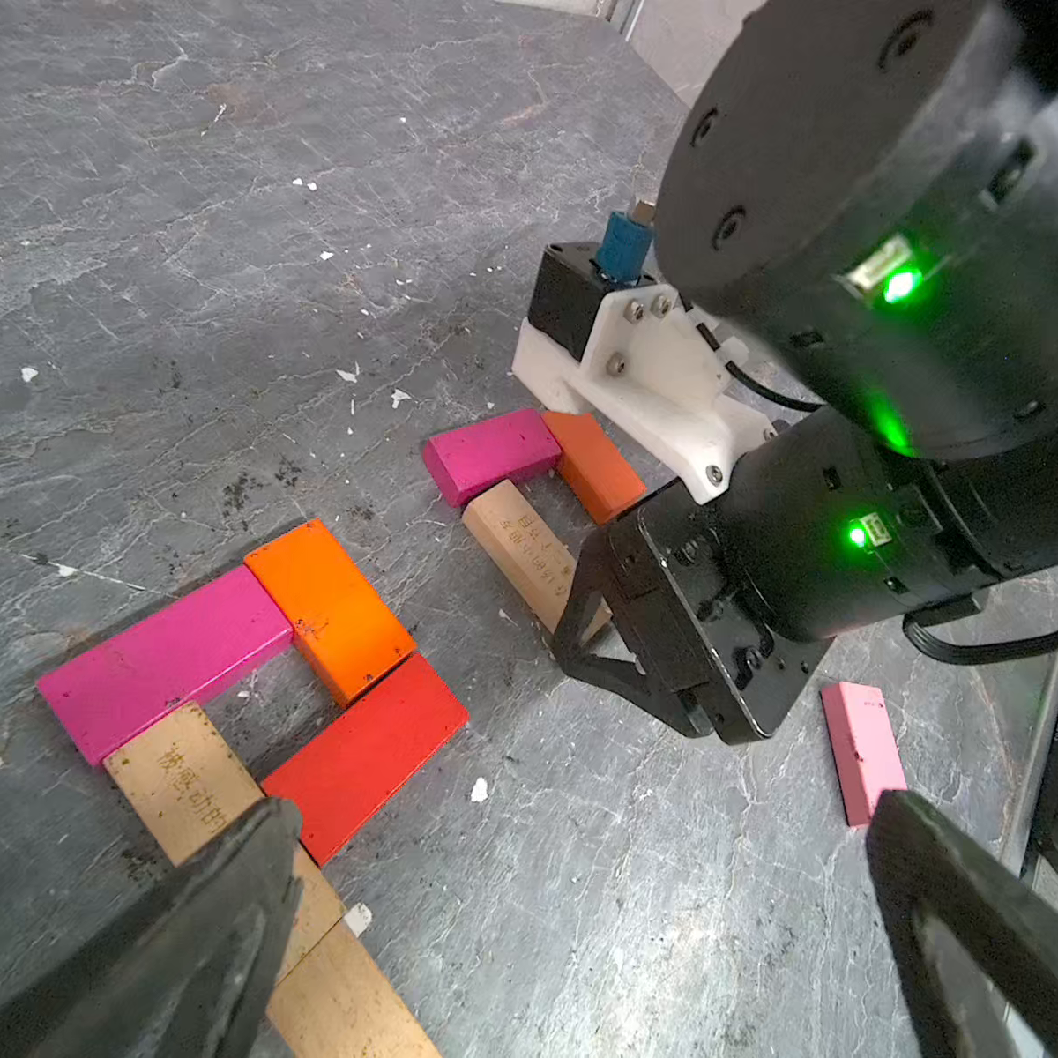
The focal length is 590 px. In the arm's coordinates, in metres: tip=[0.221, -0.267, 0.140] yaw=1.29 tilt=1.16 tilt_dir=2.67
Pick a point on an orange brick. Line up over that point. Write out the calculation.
Orange brick: at (351, 637)
Going straight down, the gripper lands at: (429, 915)
Error right in the picture ≈ -0.041 m
Error up in the picture ≈ 0.071 m
Picture right, in the arm's axes = (cos(yaw), sin(yaw)) = (cos(1.29), sin(1.29)) = (0.277, 0.961)
Picture up, in the arm's axes = (-sin(yaw), cos(yaw)) = (-0.961, 0.277)
Move = error right * picture right + error up * picture up = -0.041 * (0.277, 0.961) + 0.071 * (-0.961, 0.277) = (-0.080, -0.020) m
Target = tip + move = (0.221, -0.267) + (-0.080, -0.020) = (0.141, -0.287) m
Length of the move = sqrt((-0.080)^2 + (-0.020)^2) = 0.082 m
Lined up to begin with (within 0.02 m)? 0.082 >= 0.02, so no
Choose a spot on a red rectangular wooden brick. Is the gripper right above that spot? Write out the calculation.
Red rectangular wooden brick: at (351, 769)
Going straight down, the gripper lands at: (429, 915)
Error right in the picture ≈ -0.032 m
Error up in the picture ≈ 0.032 m
Picture right, in the arm's axes = (cos(yaw), sin(yaw)) = (cos(1.29), sin(1.29)) = (0.277, 0.961)
Picture up, in the arm's axes = (-sin(yaw), cos(yaw)) = (-0.961, 0.277)
Move = error right * picture right + error up * picture up = -0.032 * (0.277, 0.961) + 0.032 * (-0.961, 0.277) = (-0.040, -0.022) m
Target = tip + move = (0.221, -0.267) + (-0.040, -0.022) = (0.181, -0.289) m
Length of the move = sqrt((-0.040)^2 + (-0.022)^2) = 0.046 m
Lined up (within 0.02 m)? 0.046 >= 0.02, so no
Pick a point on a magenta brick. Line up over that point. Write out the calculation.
Magenta brick: at (186, 651)
Going straight down, the gripper lands at: (429, 915)
Error right in the picture ≈ -0.087 m
Error up in the picture ≈ 0.058 m
Picture right, in the arm's axes = (cos(yaw), sin(yaw)) = (cos(1.29), sin(1.29)) = (0.277, 0.961)
Picture up, in the arm's axes = (-sin(yaw), cos(yaw)) = (-0.961, 0.277)
Move = error right * picture right + error up * picture up = -0.087 * (0.277, 0.961) + 0.058 * (-0.961, 0.277) = (-0.080, -0.068) m
Target = tip + move = (0.221, -0.267) + (-0.080, -0.068) = (0.141, -0.335) m
Length of the move = sqrt((-0.080)^2 + (-0.068)^2) = 0.105 m
Lined up to begin with (within 0.02 m)? 0.105 >= 0.02, so no
